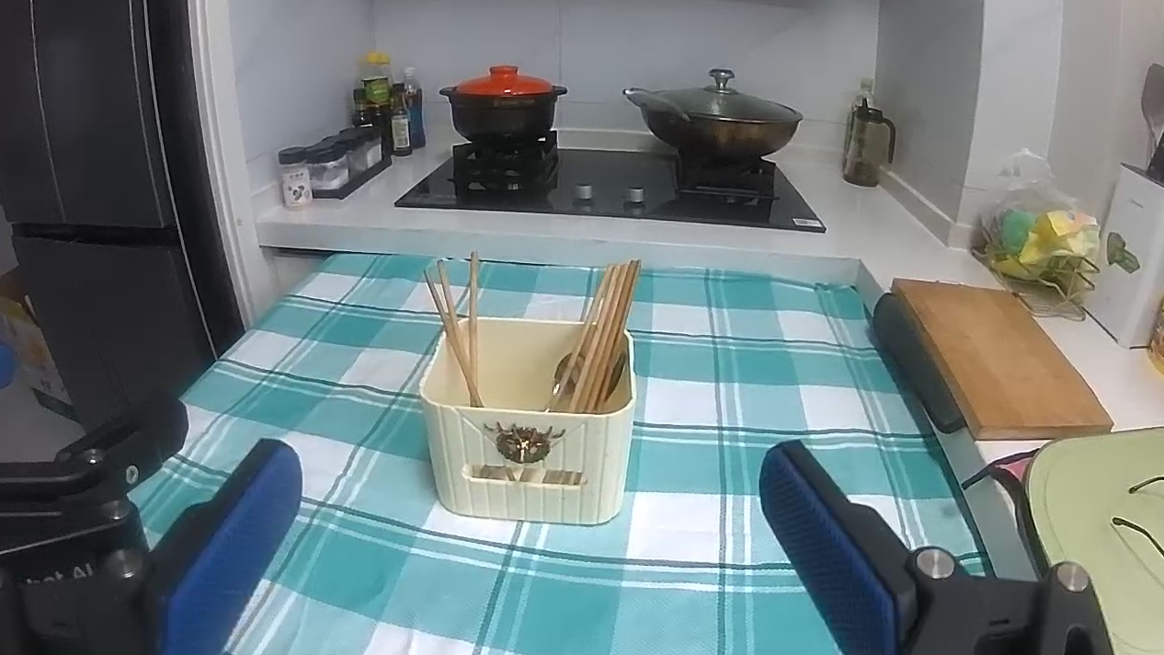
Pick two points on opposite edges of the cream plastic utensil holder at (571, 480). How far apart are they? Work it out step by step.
True span ~ 15.1 cm
Opposite edges: (425, 414), (631, 426)
Apparent span = sqrt((631 - 425)**2 + (426 - 414)**2) = 206 px
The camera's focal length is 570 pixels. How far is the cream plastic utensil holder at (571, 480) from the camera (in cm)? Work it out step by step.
Depth = focal length * true span / apparent span = 570 * 15.1 / 206 = 41.8 cm
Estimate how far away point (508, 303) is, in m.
0.776
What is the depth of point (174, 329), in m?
1.035
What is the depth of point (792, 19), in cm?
112.0
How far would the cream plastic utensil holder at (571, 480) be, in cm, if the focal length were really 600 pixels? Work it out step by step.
Depth = focal length * true span / apparent span = 600 * 15.1 / 206 = 44.0 cm
